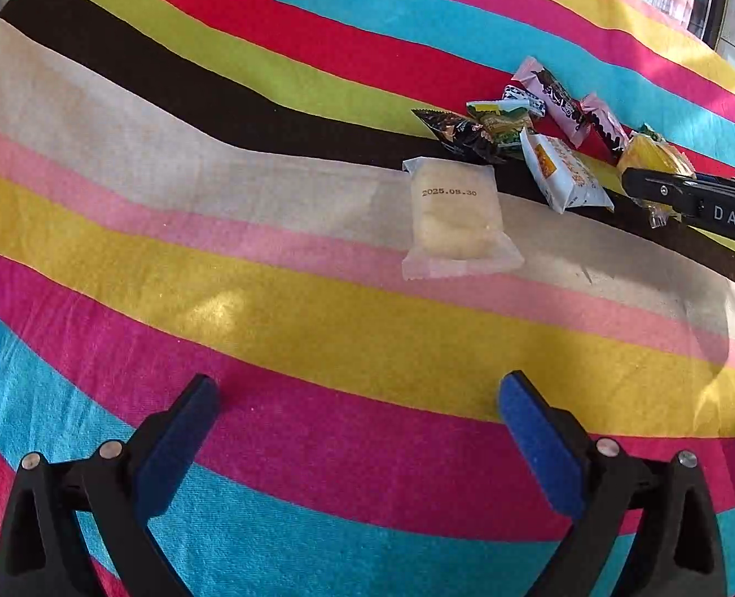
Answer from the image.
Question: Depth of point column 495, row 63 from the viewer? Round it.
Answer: roughly 0.23 m

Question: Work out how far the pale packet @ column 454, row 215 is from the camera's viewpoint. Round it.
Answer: roughly 0.14 m

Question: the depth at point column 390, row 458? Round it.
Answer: roughly 0.10 m

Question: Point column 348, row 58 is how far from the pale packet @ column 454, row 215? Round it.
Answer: roughly 0.18 m

